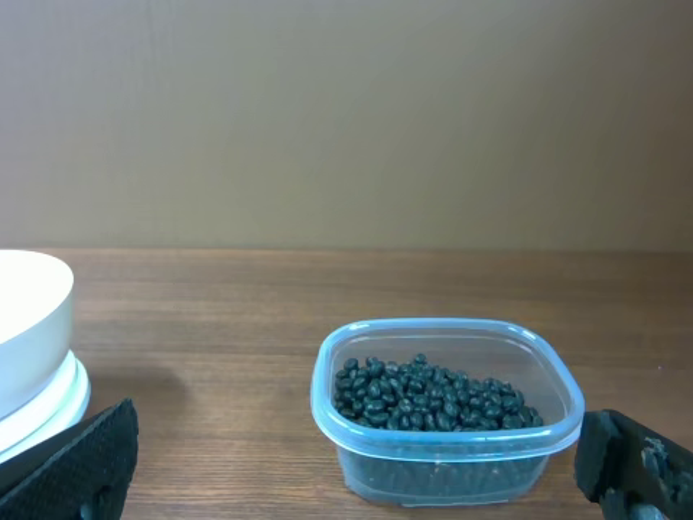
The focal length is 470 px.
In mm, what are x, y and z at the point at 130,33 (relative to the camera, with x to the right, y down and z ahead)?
(-242, -254, 532)

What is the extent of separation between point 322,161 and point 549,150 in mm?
289

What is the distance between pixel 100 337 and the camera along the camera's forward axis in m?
0.450

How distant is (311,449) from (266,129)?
0.391m

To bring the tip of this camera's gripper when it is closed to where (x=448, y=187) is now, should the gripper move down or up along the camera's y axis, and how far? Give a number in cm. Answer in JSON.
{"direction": "up", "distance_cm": 13.0}

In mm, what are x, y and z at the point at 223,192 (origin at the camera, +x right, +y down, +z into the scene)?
(-159, -87, 613)

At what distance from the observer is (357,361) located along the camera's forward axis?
12.98 inches

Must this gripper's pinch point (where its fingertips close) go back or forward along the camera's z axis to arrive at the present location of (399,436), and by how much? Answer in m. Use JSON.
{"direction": "forward", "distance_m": 0.146}

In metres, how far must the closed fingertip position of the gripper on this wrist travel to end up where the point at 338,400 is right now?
0.210

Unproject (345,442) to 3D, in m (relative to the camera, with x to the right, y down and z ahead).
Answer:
(0.000, 0.096, 0.247)

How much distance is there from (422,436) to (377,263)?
0.370m

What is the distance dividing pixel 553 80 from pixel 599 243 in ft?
0.782

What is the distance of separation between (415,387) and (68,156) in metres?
0.532

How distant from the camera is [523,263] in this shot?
1.981ft

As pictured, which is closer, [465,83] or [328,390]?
[328,390]

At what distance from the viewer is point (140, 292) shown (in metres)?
0.529

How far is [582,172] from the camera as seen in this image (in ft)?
1.957

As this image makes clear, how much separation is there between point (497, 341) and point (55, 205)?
580mm

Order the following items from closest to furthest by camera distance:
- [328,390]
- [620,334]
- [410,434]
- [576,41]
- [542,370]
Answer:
[410,434] < [328,390] < [542,370] < [620,334] < [576,41]

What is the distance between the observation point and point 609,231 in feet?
2.073

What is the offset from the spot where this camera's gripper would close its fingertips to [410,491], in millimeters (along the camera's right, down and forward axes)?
(34, 101, 178)

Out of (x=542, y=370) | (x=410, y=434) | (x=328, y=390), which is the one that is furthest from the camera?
(x=542, y=370)

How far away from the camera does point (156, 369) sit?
1.338 feet

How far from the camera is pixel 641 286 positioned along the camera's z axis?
0.548 m

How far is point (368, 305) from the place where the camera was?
50.6 cm

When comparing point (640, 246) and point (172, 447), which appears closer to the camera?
point (172, 447)

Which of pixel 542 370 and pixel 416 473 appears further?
pixel 542 370
